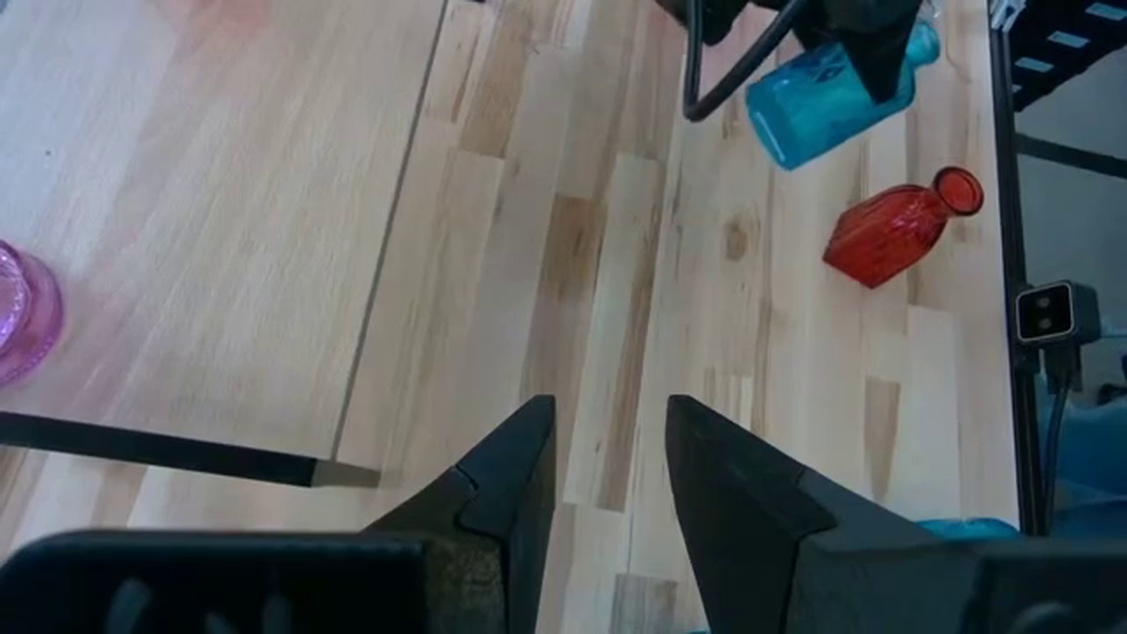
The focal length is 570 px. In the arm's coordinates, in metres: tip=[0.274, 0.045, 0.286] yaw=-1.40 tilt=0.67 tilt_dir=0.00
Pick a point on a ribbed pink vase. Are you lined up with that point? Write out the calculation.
Ribbed pink vase: at (29, 287)
Spot straight below the gripper: (528, 480)
Offset right in the image: about -0.211 m
Offset up in the image: about 0.067 m
Image right, in the arm's axes = (cos(yaw), sin(yaw)) = (cos(-1.40), sin(-1.40)) = (0.170, -0.985)
Image up, in the arm's axes = (-sin(yaw), cos(yaw)) = (0.985, 0.170)
Move = offset right * image right + offset up * image up = -0.211 * (0.170, -0.985) + 0.067 * (0.985, 0.170) = (0.030, 0.219) m
Goal = tip + move = (0.274, 0.045) + (0.030, 0.219) = (0.304, 0.264) m
Length of the move = sqrt(0.030^2 + 0.219^2) = 0.221 m
Lined up (within 0.02 m)? 0.221 >= 0.02, so no
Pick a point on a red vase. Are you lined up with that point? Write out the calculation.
Red vase: at (890, 229)
Spot straight below the gripper: (528, 480)
Offset right in the image: about 0.264 m
Offset up in the image: about 0.178 m
Image right, in the arm's axes = (cos(yaw), sin(yaw)) = (cos(-1.40), sin(-1.40)) = (0.170, -0.985)
Image up, in the arm's axes = (-sin(yaw), cos(yaw)) = (0.985, 0.170)
Move = offset right * image right + offset up * image up = 0.264 * (0.170, -0.985) + 0.178 * (0.985, 0.170) = (0.220, -0.230) m
Goal = tip + move = (0.274, 0.045) + (0.220, -0.230) = (0.494, -0.185) m
Length of the move = sqrt(0.220^2 + (-0.230)^2) = 0.318 m
Lined up (within 0.02 m)? 0.318 >= 0.02, so no
